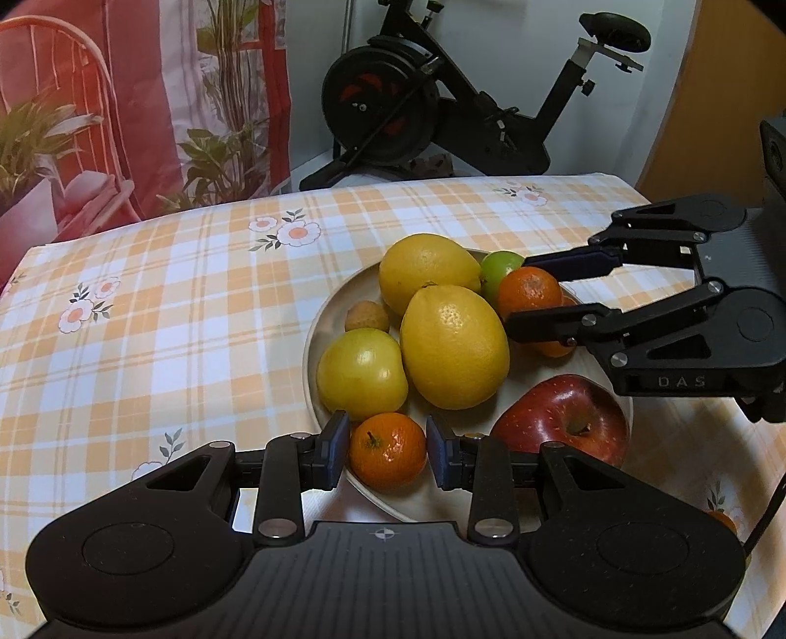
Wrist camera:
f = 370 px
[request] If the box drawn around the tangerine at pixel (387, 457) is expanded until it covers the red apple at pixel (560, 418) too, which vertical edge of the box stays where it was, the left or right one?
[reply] left
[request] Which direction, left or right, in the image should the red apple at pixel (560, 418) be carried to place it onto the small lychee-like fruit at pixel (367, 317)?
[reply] left
